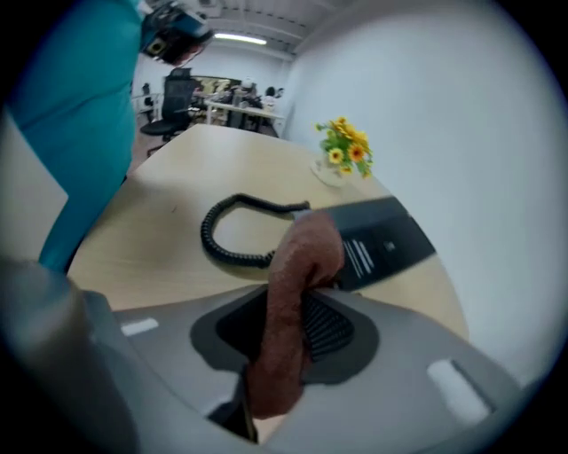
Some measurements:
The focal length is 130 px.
The camera is separated from the phone at pixel (381, 235) by 156 mm.
Of the cloth at pixel (302, 258) and the spot at pixel (378, 262), the one in front from the camera's view is the cloth at pixel (302, 258).
The straight-line distance between the phone at pixel (381, 235) and the spot at pixel (164, 234) is 278 mm.
The real-world distance between the spot at pixel (260, 257) and the cloth at pixel (302, 258) is approximately 56 mm.
